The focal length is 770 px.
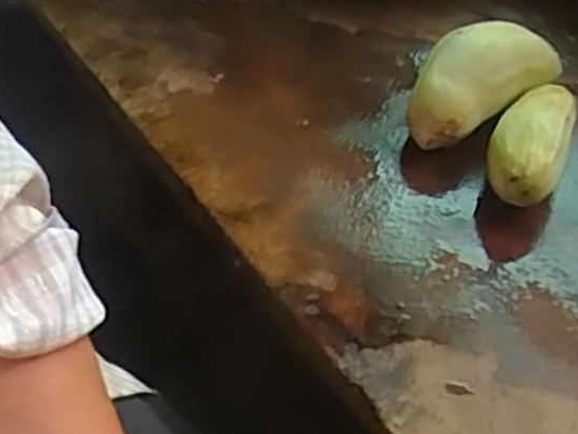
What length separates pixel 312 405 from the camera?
747 mm

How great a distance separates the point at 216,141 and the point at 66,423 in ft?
0.756

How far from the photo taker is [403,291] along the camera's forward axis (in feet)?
1.414

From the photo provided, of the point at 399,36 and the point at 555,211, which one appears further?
the point at 399,36

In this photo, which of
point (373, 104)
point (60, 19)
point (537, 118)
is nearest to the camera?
point (537, 118)

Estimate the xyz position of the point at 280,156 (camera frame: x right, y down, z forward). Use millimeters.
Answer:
(-5, -41, 508)

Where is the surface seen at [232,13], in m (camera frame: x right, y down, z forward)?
(-0.045, -0.165, 0.613)

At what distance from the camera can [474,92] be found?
472mm

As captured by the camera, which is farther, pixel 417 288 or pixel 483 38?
pixel 483 38

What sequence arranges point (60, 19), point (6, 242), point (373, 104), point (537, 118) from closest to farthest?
1. point (6, 242)
2. point (537, 118)
3. point (373, 104)
4. point (60, 19)

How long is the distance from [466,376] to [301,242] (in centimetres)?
12.0

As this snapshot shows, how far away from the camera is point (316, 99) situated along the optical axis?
0.550 metres

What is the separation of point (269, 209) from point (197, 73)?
0.475 feet

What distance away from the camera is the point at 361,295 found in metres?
0.430

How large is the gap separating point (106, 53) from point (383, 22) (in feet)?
0.715

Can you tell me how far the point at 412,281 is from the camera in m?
0.436

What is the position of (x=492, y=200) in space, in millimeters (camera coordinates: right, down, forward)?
(122, -11, 457)

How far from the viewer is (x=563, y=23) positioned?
58.5cm

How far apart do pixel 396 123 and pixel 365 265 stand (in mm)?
123

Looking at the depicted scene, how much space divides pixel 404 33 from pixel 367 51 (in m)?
0.035

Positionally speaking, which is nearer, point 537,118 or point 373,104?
point 537,118

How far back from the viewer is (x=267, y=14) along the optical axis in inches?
24.11

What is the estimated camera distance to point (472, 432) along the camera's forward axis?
1.245 ft
